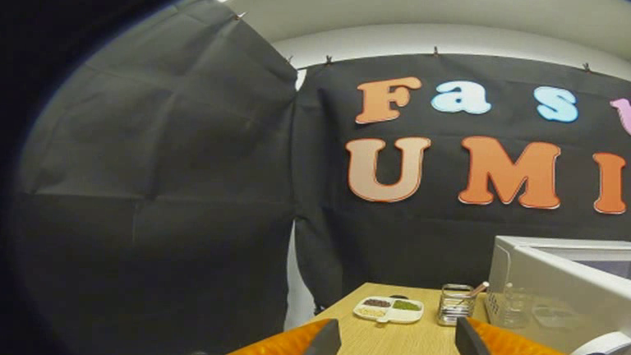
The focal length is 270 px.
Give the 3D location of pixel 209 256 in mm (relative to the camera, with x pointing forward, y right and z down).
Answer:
(797, -372, 273)

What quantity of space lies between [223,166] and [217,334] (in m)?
0.668

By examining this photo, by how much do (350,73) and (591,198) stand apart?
4.033 feet

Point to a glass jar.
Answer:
[455, 302]

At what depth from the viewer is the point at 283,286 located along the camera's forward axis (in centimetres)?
108.8

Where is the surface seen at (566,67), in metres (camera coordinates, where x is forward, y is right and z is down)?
(0.701, 1.057, -0.680)

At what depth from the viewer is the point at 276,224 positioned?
3.602ft

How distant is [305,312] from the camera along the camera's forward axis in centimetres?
108.0

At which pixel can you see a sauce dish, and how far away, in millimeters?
(388, 308), 540 millimeters

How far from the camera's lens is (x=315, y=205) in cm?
113.9

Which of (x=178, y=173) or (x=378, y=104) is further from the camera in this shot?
(x=378, y=104)

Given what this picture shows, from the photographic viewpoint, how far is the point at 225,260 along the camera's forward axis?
0.853m

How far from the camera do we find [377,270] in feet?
2.988

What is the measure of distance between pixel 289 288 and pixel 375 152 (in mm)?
789

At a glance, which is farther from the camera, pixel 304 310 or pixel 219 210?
pixel 304 310

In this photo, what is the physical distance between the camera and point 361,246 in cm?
95.8

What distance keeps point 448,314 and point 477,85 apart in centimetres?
98.0

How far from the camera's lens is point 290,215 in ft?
3.845
